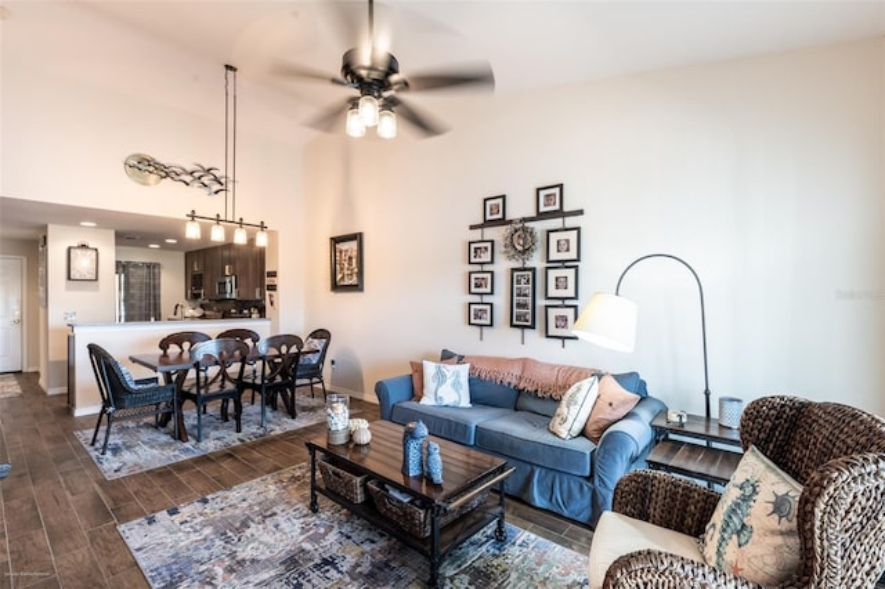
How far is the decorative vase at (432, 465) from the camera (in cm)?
208.2
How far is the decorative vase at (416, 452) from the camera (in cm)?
216.4
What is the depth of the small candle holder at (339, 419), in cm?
256.1
